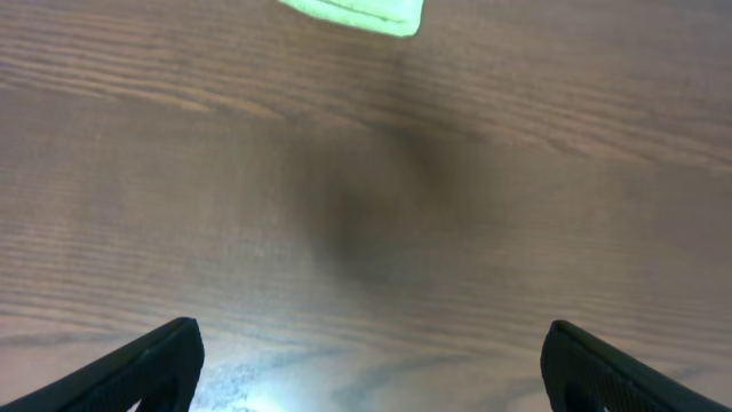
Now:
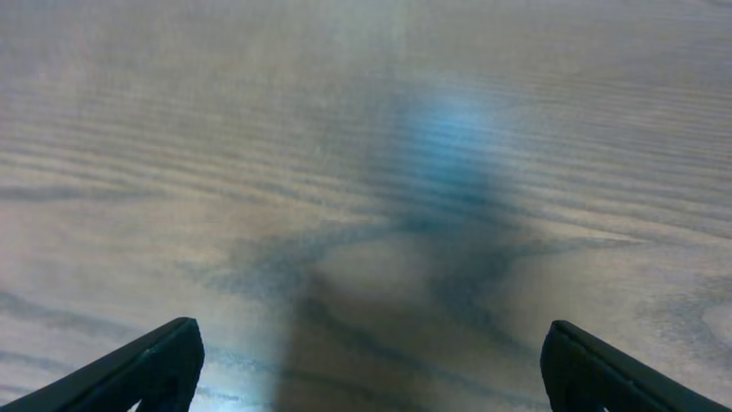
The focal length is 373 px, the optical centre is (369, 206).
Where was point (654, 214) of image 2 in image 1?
[488, 334]
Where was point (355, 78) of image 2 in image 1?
[284, 228]
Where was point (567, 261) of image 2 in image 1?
[425, 372]
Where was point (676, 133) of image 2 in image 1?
[514, 268]
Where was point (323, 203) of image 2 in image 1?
[259, 336]
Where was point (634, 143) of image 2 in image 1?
[483, 278]
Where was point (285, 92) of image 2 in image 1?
[230, 242]
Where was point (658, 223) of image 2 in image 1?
[489, 341]
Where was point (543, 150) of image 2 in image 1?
[419, 287]
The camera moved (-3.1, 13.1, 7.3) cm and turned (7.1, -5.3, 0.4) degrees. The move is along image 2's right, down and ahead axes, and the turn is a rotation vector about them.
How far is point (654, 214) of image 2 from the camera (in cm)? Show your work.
Match in image 1: (488, 334)
Lens distortion: small
Corrected for the turn = (488, 334) rotated by (-7.1, 5.3, -0.4) degrees = (536, 393)
Disparity in y = 393 - 214 = 179 px
Pixels from centre = 393 - 206 = 187 px
Depth = (focal length * move down - pixels from centre * move ahead) / disparity = (373 * 13.1 - 187 * 7.3) / 179 = (4886.3 - 1365.1) / 179 = 3521.2 / 179 = 19.7 cm
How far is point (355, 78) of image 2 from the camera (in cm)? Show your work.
Match in image 1: (284, 228)
Lens distortion: small
Corrected for the turn = (284, 228) rotated by (-7.1, 5.3, -0.4) degrees = (319, 275)
Disparity in y = 275 - 78 = 197 px
Pixels from centre = 275 - 206 = 69 px
Depth = (focal length * move down - pixels from centre * move ahead) / disparity = (373 * 13.1 - 69 * 7.3) / 197 = (4886.3 - 503.7) / 197 = 4382.6 / 197 = 22.2 cm
